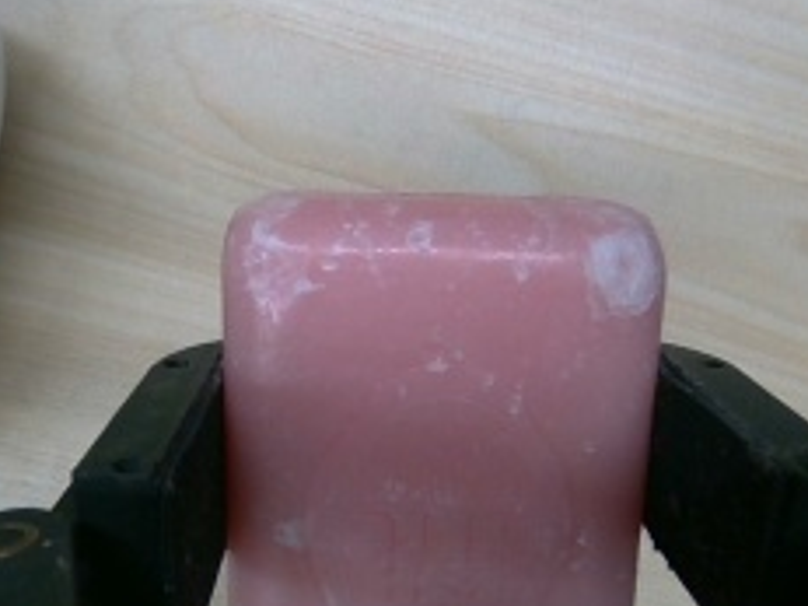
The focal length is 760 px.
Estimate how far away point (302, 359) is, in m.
0.08
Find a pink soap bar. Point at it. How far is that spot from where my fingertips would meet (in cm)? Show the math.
Where the fingertips would meet: at (426, 394), depth ≈ 11.2 cm
Pink soap bar: at (442, 320), depth ≈ 8.1 cm
Ahead = object depth − fingertip depth = 8.1 − 11.2 = -3.1 cm
Right of the fingertips ≈ -0.1 cm
Down from the fingertips ≈ -1.0 cm
Straight-line distance = √(ahead² + right² + down²) = √((-3.1)² + (-0.1)² + (-1.0)²) = 3.3 cm
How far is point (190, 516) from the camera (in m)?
0.08
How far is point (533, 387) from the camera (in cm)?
8.1
